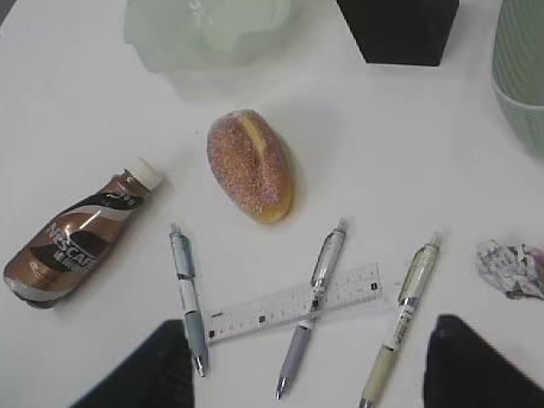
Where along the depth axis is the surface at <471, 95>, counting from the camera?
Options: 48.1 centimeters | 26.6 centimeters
48.1 centimeters
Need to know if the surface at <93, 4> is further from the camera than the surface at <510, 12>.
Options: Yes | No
Yes
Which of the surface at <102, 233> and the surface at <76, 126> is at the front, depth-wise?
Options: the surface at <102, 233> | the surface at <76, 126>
the surface at <102, 233>
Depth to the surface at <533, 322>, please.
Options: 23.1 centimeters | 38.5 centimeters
38.5 centimeters
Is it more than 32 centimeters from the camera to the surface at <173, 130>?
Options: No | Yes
Yes
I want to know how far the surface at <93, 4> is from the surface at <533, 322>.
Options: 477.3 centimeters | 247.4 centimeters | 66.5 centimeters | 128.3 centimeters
66.5 centimeters
